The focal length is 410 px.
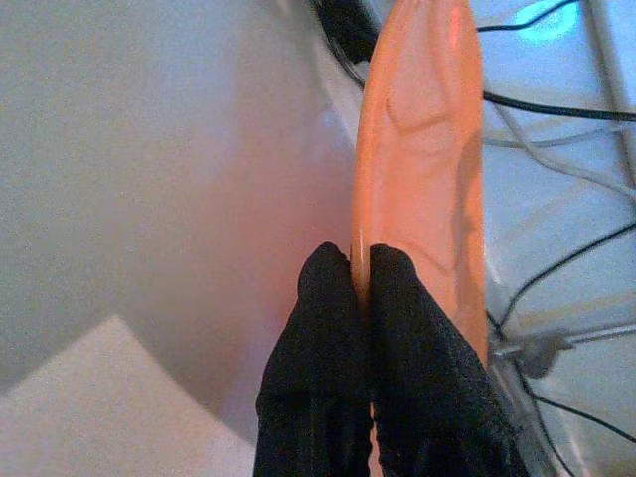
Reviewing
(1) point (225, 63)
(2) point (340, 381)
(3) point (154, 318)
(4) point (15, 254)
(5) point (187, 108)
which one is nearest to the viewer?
(2) point (340, 381)

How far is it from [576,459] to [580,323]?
0.301 meters

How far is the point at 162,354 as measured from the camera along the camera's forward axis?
0.363 ft

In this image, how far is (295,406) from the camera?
6.0 centimetres

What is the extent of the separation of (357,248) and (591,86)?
40.7cm

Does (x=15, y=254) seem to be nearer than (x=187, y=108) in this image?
Yes

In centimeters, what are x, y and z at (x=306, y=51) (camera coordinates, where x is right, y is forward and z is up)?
(-1.0, 28.6, 13.5)

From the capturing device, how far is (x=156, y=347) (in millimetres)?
110

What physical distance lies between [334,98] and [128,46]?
18.9 centimetres

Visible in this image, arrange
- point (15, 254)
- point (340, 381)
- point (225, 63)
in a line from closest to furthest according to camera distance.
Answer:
point (340, 381) → point (15, 254) → point (225, 63)

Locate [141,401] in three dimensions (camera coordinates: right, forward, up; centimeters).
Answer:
(-4.6, 10.3, -4.2)

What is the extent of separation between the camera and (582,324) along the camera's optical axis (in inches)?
20.80

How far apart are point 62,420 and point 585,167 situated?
47.7cm

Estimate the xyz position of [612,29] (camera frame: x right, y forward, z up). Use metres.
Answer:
(0.249, 0.342, 0.180)

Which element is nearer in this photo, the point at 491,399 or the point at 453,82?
the point at 491,399

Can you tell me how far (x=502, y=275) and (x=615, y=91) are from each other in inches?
9.27

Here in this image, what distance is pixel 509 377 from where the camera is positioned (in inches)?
20.20

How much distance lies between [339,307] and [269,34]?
0.731 feet

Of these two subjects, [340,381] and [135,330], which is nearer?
[340,381]

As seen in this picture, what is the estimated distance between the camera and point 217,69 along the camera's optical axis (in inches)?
7.11

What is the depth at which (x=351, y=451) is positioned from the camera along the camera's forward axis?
0.197ft

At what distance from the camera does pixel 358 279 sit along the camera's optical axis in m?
0.082

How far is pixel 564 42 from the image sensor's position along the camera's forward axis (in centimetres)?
36.0
